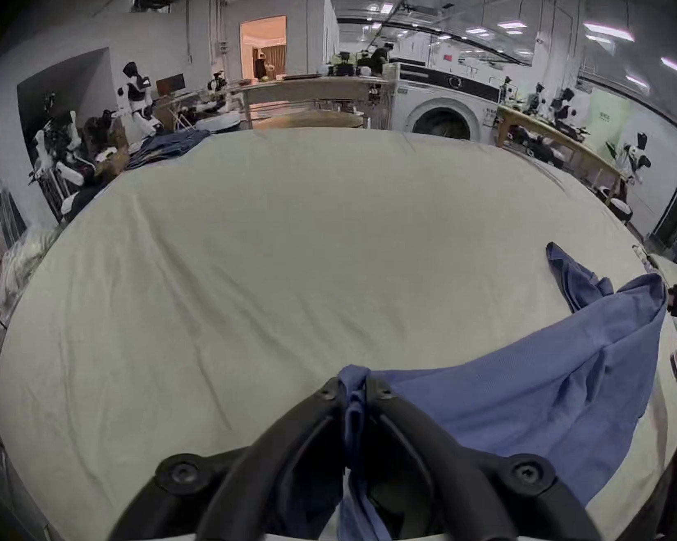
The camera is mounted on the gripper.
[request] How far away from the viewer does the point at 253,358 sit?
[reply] The camera is 18.2cm from the point at 253,358.
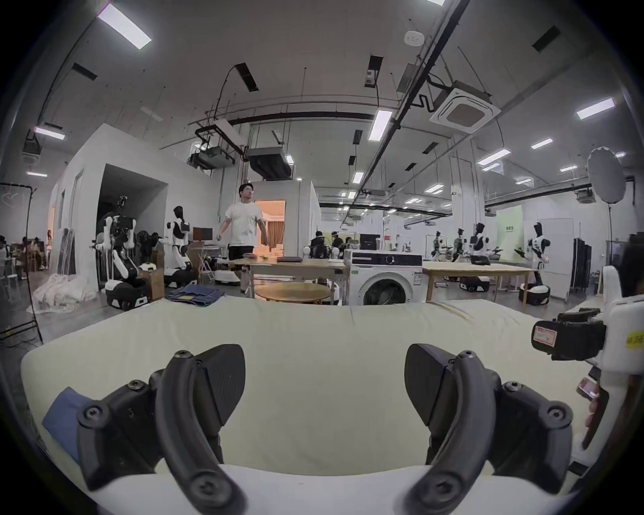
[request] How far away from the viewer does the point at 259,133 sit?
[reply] The camera is 585.1cm from the point at 259,133.
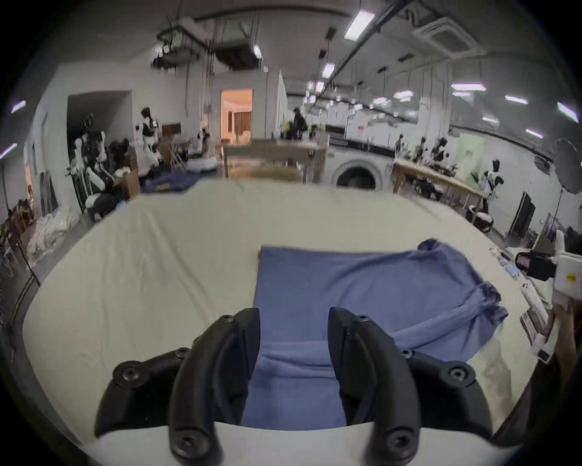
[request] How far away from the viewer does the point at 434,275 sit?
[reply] The camera is 33.0cm from the point at 434,275.
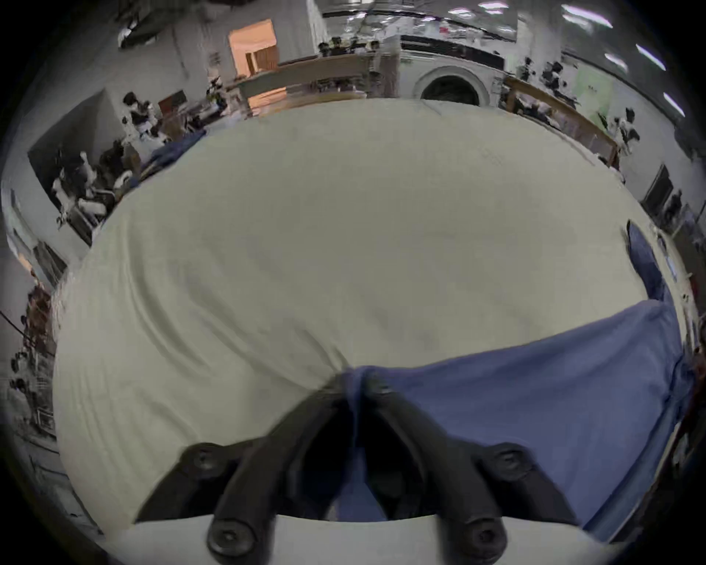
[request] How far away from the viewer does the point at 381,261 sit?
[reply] The camera is 14.4cm from the point at 381,261.
